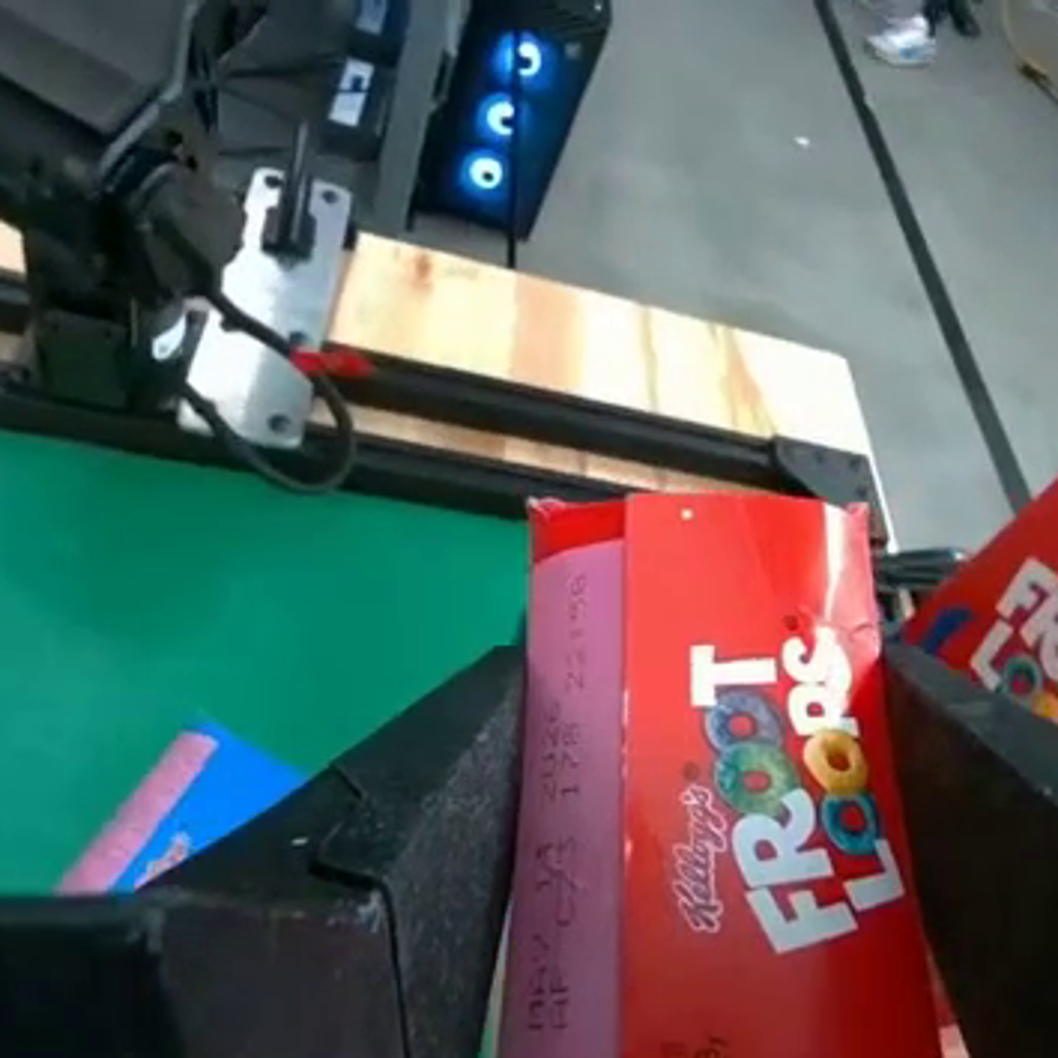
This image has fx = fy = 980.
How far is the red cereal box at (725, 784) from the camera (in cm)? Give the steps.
True size ≈ 3.5 cm
Edges: (524, 784), (895, 784)
Size in the image = 895 − 524 = 371 px
Depth = focal length × true size ÷ size in the image = 980 × 3.5 ÷ 371 = 9.2 cm
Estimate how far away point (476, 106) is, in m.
1.684
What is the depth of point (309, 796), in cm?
7.0
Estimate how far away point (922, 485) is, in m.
1.880
